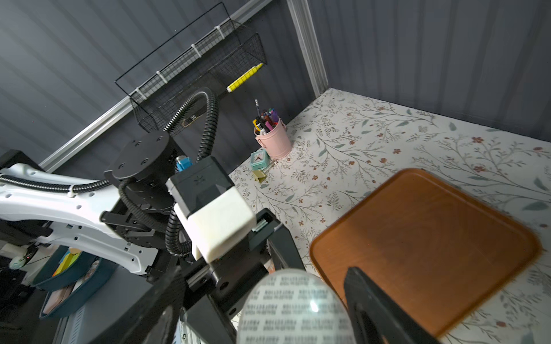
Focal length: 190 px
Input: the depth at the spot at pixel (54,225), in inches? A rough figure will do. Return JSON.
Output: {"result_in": 12}
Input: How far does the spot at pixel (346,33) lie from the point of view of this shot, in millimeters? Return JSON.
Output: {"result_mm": 583}
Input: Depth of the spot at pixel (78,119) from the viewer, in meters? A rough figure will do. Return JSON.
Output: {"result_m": 0.53}
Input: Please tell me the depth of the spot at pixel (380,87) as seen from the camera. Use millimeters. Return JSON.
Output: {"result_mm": 603}
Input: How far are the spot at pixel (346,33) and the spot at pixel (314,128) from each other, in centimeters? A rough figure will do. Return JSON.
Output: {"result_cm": 28}
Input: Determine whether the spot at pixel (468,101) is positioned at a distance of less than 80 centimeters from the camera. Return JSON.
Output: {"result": true}
